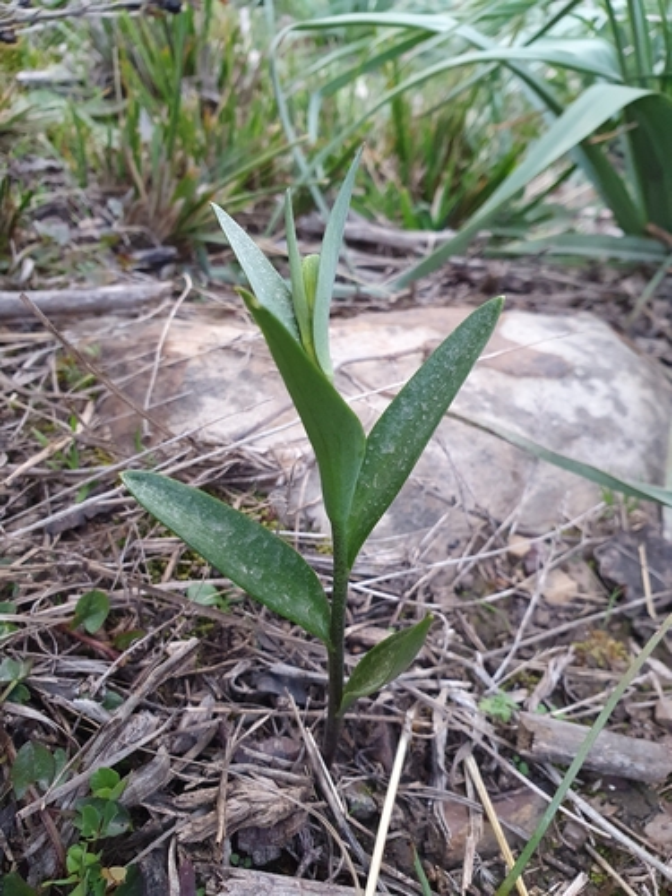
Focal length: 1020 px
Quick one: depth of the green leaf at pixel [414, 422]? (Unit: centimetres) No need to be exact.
31 cm
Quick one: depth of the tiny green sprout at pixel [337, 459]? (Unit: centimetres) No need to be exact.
29 cm
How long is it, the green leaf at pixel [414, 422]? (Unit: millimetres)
90 mm
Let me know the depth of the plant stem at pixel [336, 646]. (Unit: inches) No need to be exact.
13 in
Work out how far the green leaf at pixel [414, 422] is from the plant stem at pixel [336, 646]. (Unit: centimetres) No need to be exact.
8 cm
